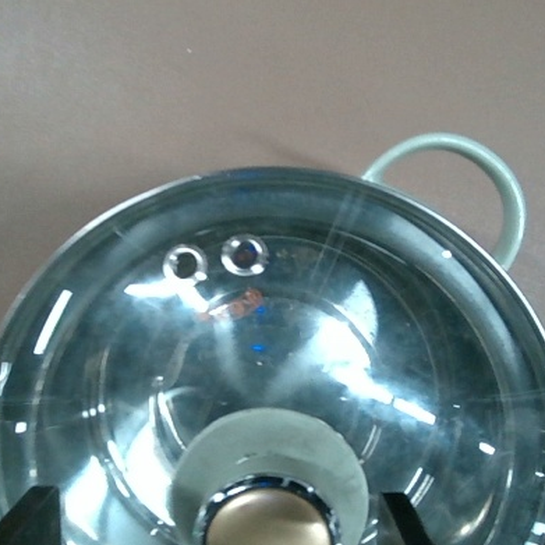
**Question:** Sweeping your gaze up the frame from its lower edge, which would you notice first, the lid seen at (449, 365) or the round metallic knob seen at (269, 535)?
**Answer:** The round metallic knob.

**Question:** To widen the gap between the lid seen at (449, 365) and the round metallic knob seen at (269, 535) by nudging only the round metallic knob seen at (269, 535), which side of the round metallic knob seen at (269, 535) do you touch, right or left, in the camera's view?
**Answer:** Right.

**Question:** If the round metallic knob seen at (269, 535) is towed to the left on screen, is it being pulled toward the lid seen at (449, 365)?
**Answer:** No.

